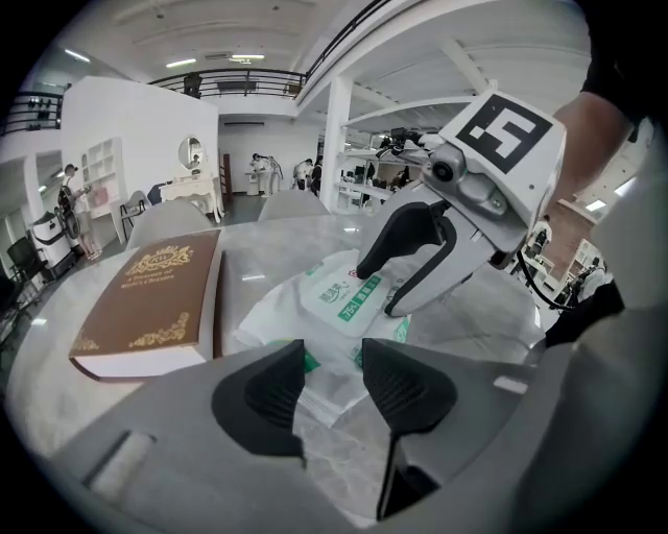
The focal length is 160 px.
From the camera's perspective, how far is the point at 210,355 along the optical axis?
10.3 cm

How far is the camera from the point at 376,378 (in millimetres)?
75

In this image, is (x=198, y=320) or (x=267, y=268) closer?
(x=198, y=320)

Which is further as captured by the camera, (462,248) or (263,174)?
(263,174)

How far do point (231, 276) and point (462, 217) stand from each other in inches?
11.12

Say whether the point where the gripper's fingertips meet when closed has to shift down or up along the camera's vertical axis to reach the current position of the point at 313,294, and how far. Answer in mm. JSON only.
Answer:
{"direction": "up", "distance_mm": 23}

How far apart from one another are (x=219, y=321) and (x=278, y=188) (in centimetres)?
577.3

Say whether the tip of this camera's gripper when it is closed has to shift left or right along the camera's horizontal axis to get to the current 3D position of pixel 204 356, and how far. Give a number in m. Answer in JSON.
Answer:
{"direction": "left", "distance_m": 0.107}

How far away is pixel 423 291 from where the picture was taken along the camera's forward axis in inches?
4.25

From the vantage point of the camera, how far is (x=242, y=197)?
4471 mm

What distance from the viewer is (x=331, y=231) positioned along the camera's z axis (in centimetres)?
42.4

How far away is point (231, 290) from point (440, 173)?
0.262 meters

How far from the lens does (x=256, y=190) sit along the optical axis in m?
4.746

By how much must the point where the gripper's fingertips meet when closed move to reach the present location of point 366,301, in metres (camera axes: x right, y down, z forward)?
(0.023, -0.017, 0.031)

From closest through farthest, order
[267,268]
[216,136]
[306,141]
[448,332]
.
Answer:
1. [448,332]
2. [267,268]
3. [216,136]
4. [306,141]

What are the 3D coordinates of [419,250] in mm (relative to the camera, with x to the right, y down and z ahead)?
(226, -31, 382)

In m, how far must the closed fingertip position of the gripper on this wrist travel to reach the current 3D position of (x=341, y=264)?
0.093

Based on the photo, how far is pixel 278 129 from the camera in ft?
12.907

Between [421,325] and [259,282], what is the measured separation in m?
0.226

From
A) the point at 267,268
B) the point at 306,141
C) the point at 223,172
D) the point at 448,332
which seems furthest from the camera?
the point at 306,141

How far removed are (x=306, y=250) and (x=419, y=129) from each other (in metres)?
2.273

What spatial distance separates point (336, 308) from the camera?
0.134m

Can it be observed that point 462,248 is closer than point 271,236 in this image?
Yes

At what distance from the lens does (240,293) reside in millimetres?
187

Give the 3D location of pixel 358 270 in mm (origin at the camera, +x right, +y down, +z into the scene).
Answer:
(26, 8, 156)

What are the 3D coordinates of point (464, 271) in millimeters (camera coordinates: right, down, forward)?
(93, 6, 92)

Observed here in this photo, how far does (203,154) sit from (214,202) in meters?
0.978
